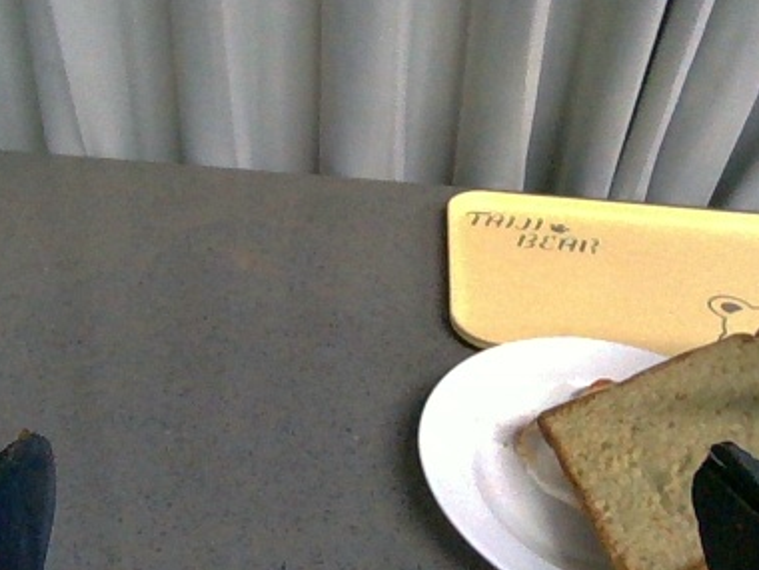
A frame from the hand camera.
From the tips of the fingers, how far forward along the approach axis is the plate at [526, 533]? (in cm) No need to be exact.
20 centimetres
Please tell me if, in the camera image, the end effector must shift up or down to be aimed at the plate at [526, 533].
down
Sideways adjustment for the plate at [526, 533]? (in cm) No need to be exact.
right: 10 centimetres
